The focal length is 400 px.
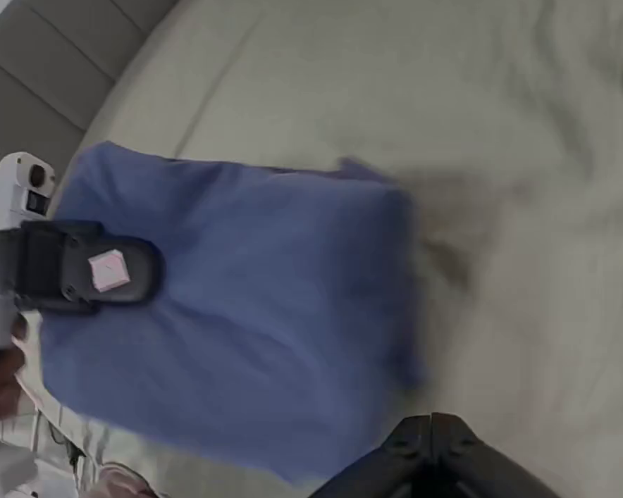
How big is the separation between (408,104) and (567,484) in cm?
25.5

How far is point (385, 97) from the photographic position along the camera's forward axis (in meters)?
0.283

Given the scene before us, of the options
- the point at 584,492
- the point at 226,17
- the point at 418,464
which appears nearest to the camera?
the point at 418,464

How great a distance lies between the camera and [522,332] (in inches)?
6.63

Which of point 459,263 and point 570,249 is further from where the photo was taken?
point 459,263

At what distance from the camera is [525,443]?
149 mm

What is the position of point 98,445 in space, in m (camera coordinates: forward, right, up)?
(0.348, -0.228, -0.189)

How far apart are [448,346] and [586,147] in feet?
0.445

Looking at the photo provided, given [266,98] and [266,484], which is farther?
[266,98]

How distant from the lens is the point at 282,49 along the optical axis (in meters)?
0.409

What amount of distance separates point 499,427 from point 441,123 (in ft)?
0.615

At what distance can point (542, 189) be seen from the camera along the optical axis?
0.615 ft

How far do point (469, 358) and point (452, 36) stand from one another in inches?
9.56

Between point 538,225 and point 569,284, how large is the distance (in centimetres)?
3.6

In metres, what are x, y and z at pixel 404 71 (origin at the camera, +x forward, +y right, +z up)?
(0.284, 0.065, 0.138)

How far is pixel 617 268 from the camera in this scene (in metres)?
0.150

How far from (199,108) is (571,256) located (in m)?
0.431

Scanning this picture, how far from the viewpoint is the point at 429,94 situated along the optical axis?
0.852 ft

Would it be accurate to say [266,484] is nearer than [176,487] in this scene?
Yes

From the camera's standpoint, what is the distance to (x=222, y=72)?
475 mm

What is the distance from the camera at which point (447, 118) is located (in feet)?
0.795

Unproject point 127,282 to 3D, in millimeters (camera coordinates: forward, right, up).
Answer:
(220, -107, -18)

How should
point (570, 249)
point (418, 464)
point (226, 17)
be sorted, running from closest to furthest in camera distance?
1. point (418, 464)
2. point (570, 249)
3. point (226, 17)
